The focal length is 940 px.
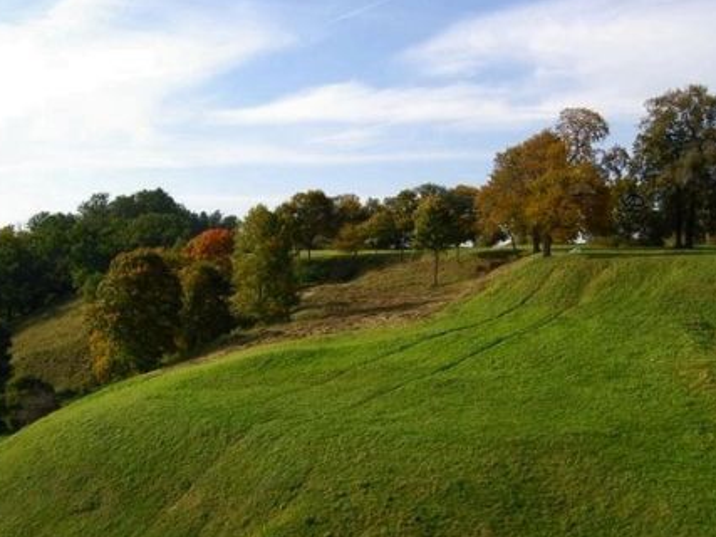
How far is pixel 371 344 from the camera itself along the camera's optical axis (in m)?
45.4

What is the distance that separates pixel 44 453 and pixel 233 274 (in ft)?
97.3

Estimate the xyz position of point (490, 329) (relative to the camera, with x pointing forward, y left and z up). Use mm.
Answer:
(45120, -6302, -2941)

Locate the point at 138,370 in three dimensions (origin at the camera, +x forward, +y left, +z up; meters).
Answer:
(61.70, 14.64, -6.77)

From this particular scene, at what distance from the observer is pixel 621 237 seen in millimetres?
71979

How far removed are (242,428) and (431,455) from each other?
8130 millimetres

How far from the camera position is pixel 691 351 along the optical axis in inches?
1540

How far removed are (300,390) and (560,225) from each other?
24984 millimetres

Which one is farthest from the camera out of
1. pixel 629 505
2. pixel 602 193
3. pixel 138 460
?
pixel 602 193

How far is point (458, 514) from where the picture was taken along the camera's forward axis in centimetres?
2853

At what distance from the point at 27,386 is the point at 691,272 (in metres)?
42.9

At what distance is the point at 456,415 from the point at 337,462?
526 cm

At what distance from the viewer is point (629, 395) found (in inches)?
1396

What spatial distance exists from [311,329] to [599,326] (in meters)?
18.5

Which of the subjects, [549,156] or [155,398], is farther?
[549,156]

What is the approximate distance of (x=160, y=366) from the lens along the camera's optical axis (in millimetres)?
60237

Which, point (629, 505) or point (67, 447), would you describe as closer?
point (629, 505)

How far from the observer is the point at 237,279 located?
214 feet

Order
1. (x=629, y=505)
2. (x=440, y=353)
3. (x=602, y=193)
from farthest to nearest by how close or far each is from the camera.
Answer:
(x=602, y=193) → (x=440, y=353) → (x=629, y=505)

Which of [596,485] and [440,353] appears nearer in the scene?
[596,485]

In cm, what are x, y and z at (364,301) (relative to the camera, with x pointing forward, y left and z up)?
(6400, -43, -225)

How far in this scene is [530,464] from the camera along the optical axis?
3064 centimetres

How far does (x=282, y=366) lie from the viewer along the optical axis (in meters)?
43.8
